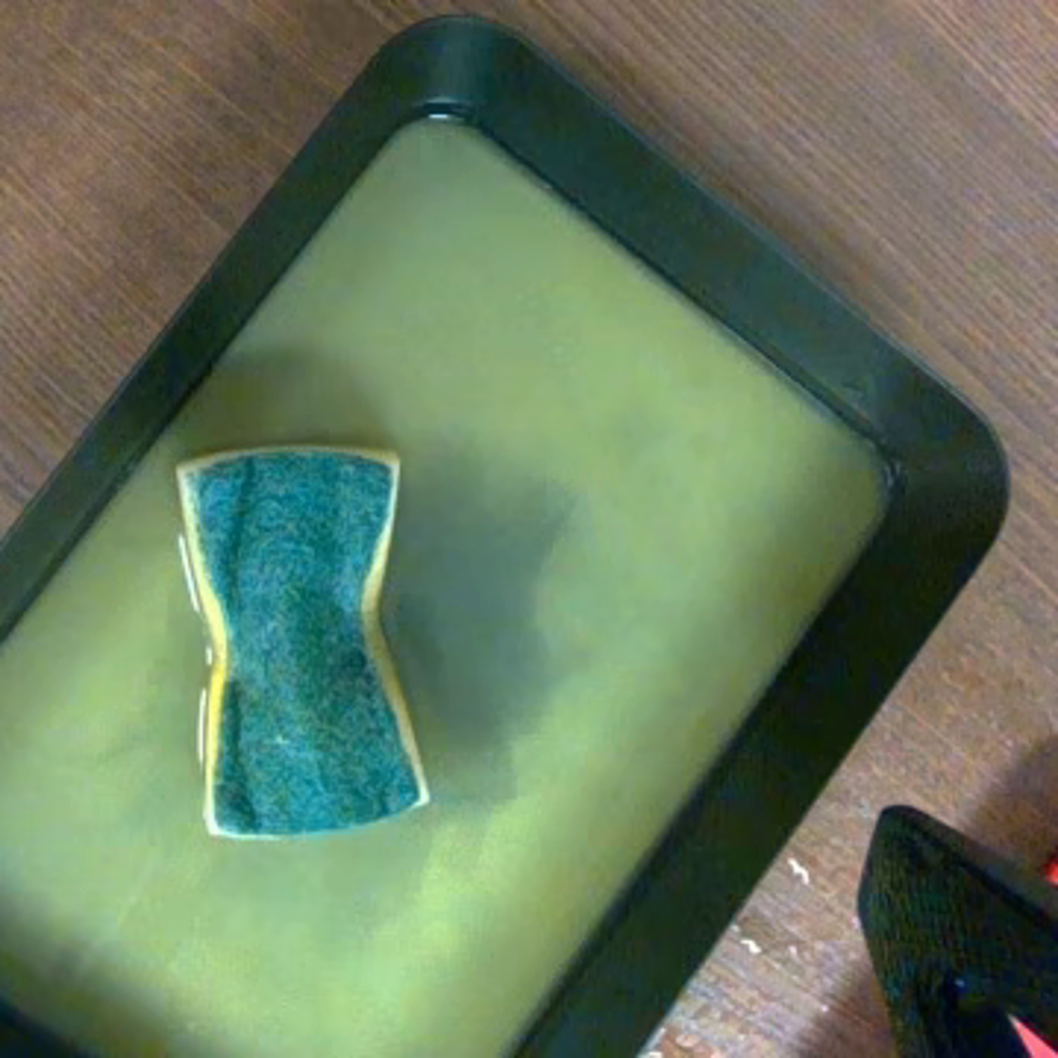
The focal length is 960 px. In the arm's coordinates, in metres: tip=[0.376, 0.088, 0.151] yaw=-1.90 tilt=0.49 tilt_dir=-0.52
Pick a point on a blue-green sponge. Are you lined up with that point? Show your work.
Blue-green sponge: at (304, 645)
Going straight down, the gripper lands at: (339, 689)
Offset right in the picture ≈ -0.009 m
Offset up in the picture ≈ 0.011 m
Picture right, in the arm's axes = (cos(yaw), sin(yaw)) = (cos(-1.90), sin(-1.90)) = (-0.323, -0.946)
Picture up, in the arm's axes = (-sin(yaw), cos(yaw)) = (0.946, -0.323)
Move = offset right * picture right + offset up * picture up = -0.009 * (-0.323, -0.946) + 0.011 * (0.946, -0.323) = (0.013, 0.005) m
Target = tip + move = (0.376, 0.088) + (0.013, 0.005) = (0.389, 0.093) m
Distance to move = sqrt(0.013^2 + 0.005^2) = 0.014 m
Lined up (within 0.02 m)? 0.014 < 0.02, so yes
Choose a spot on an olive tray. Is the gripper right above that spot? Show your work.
Olive tray: at (636, 530)
Going straight down, the gripper lands at: (339, 689)
Offset right in the picture ≈ 0.082 m
Offset up in the picture ≈ 0.040 m
Picture right, in the arm's axes = (cos(yaw), sin(yaw)) = (cos(-1.90), sin(-1.90)) = (-0.323, -0.946)
Picture up, in the arm's axes = (-sin(yaw), cos(yaw)) = (0.946, -0.323)
Move = offset right * picture right + offset up * picture up = 0.082 * (-0.323, -0.946) + 0.040 * (0.946, -0.323) = (0.011, -0.090) m
Target = tip + move = (0.376, 0.088) + (0.011, -0.090) = (0.387, -0.002) m
Distance to move = sqrt(0.011^2 + (-0.090)^2) = 0.091 m
Lined up (within 0.02 m)? 0.091 >= 0.02, so no
